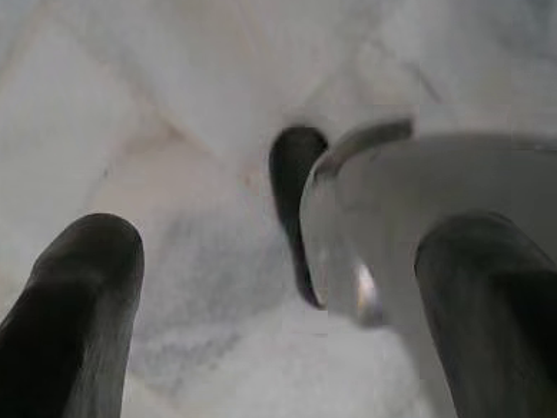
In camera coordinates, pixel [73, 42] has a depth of 0.561 m.
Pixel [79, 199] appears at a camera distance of 0.581 m.
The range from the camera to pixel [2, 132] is 0.569 m.
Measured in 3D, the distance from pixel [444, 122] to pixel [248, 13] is 0.223 m.
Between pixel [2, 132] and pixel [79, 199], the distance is 0.104 m.
